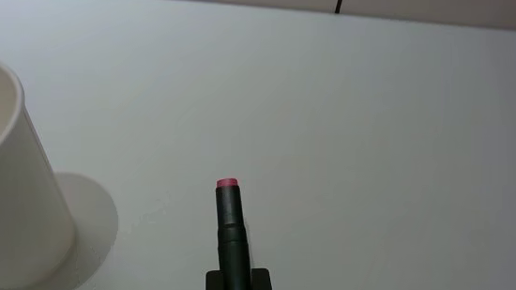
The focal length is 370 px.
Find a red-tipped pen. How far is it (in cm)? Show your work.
Pixel: (229, 228)
Edges: (219, 268), (249, 265)
Apparent span = sqrt((249 - 219)^2 + (268 - 265)^2) = 30 px
Physical span: about 1.4 cm
Depth = focal length * physical span / apparent span = 370 * 1.4 / 30 = 17.3 cm
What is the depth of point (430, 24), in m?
0.36
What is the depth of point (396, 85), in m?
0.32
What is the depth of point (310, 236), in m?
0.25
